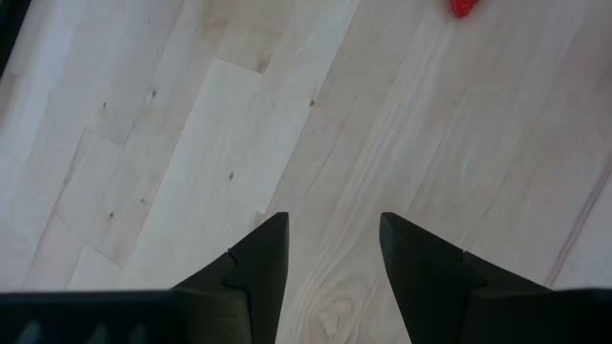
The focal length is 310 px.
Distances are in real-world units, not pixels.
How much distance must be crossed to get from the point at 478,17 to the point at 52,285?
1.349 ft

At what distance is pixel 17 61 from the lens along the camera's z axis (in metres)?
0.295

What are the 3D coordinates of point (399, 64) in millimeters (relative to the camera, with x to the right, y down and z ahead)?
(64, -78, 219)

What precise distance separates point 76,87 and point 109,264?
0.534ft

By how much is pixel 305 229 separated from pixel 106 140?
194 mm

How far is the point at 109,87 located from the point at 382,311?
0.292 m

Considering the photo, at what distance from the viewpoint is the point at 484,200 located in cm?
20.3

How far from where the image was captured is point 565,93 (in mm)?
195

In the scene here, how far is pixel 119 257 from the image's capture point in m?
0.264

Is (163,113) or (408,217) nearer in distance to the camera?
(408,217)

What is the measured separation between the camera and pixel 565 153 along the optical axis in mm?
194

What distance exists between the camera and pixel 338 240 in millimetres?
224

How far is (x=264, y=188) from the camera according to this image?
23.7cm

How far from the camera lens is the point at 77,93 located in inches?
10.98

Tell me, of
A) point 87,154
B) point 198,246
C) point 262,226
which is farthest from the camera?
point 87,154

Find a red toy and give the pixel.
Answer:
(463, 8)

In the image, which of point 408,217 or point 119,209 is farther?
point 119,209

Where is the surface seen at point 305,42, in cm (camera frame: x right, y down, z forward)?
(-0.2, -10.0, 23.4)
